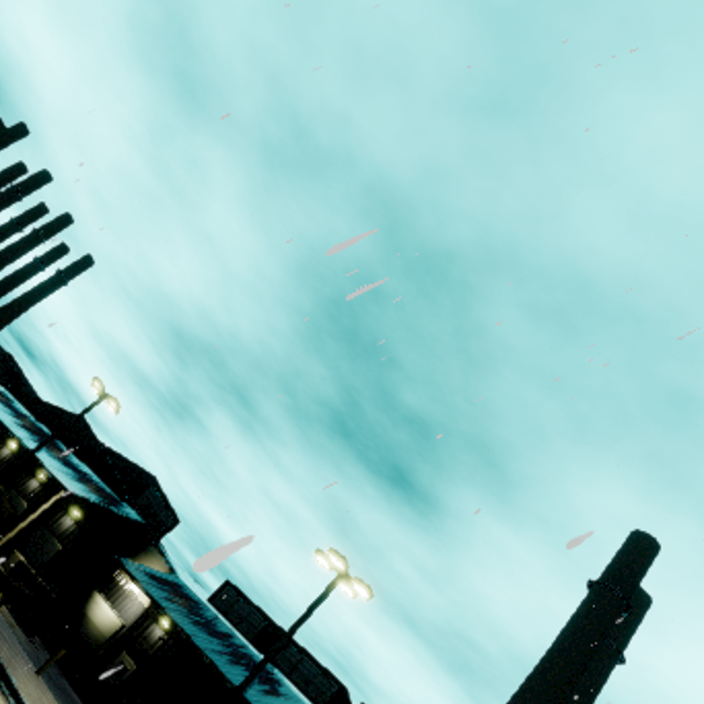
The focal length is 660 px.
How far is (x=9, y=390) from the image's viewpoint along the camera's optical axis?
165 feet

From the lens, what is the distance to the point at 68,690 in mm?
29387

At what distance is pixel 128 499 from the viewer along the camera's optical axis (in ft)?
131

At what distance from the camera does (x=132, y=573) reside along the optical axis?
36.0 m

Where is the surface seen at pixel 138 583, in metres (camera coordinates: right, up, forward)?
(-12.07, -12.64, 35.13)

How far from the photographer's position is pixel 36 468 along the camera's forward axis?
43146 mm

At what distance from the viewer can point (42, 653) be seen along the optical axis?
30.0 meters

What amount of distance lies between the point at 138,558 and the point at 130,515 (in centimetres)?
320

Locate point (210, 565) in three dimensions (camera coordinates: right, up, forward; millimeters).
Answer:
(-251, -356, 1097)

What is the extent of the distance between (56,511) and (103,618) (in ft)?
23.6

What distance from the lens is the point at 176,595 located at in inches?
1487

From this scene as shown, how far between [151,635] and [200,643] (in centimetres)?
858

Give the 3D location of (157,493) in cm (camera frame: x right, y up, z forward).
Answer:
(-1337, -929, 4242)

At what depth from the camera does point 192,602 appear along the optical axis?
128ft

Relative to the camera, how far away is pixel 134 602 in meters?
39.8
